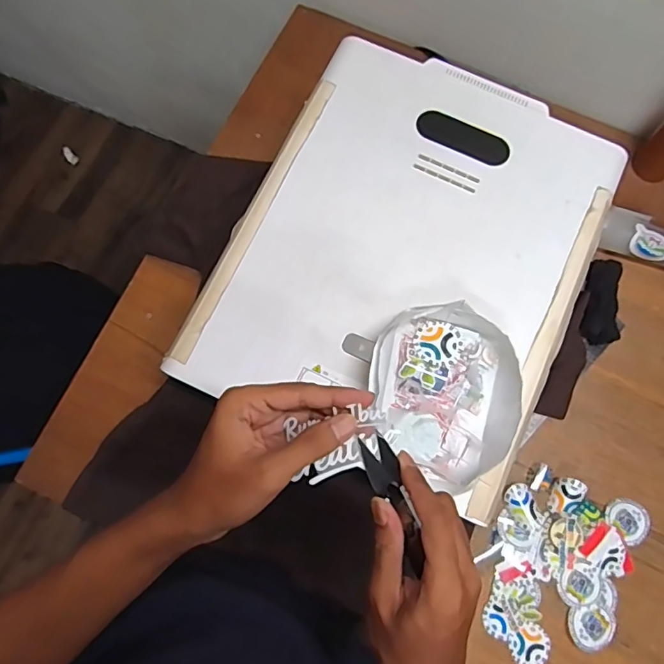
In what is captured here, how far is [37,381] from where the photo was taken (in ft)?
4.139

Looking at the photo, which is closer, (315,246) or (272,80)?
(315,246)

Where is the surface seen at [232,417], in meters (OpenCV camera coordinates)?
(-0.066, 0.056, 0.334)

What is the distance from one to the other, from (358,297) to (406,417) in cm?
14.9

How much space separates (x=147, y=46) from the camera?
63.09 inches

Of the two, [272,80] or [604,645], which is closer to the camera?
[604,645]

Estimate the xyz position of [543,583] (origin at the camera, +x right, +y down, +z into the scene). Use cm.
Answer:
(28.1, 33.5, 67.5)

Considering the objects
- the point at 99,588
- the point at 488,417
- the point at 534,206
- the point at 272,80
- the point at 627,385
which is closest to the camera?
the point at 99,588

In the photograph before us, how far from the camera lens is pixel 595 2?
2.629ft

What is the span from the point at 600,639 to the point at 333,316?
0.546 meters

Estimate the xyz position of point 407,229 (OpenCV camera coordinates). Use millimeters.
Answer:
(90, -123, 611)

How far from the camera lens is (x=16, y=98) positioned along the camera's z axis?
68.41 inches

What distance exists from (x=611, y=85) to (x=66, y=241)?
1.514m

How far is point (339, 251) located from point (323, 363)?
135mm

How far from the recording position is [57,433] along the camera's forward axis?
0.702m

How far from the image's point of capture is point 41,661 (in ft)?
1.069

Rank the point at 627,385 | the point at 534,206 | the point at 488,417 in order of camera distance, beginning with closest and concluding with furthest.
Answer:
the point at 488,417 < the point at 534,206 < the point at 627,385

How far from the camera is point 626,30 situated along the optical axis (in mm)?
791

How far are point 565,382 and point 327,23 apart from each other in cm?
75.2

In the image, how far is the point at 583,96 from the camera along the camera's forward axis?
2.840 feet

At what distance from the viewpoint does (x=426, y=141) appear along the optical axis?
0.644 meters

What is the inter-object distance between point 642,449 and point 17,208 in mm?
1820

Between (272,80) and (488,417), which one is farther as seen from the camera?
(272,80)
